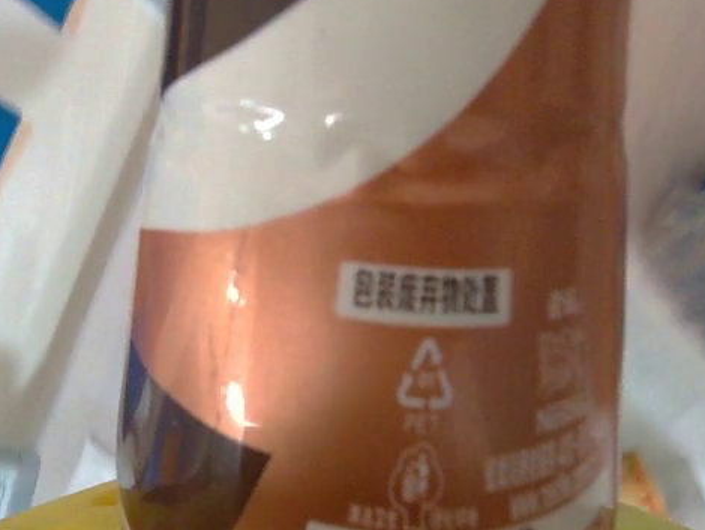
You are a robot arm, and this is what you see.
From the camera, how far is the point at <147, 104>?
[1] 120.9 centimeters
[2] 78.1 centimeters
2
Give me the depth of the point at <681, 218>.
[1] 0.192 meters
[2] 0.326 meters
2
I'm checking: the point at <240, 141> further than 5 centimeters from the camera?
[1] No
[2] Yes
2
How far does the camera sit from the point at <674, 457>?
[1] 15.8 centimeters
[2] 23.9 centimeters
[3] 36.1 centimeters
3
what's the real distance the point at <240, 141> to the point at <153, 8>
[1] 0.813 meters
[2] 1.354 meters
1
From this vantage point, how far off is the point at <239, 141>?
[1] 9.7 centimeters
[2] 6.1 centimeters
2
